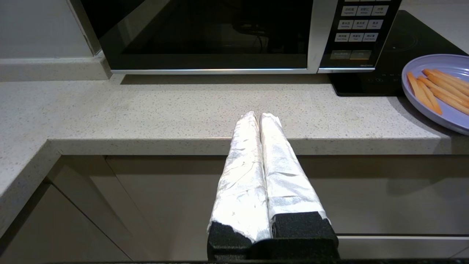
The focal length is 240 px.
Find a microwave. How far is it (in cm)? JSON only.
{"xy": [165, 37], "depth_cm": 41.4}
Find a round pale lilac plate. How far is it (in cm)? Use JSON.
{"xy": [451, 64], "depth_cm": 42.9}
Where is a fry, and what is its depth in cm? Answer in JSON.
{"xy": [430, 96], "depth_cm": 38.7}
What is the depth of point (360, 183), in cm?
43.3
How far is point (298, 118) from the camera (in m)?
0.391
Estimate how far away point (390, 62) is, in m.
0.482
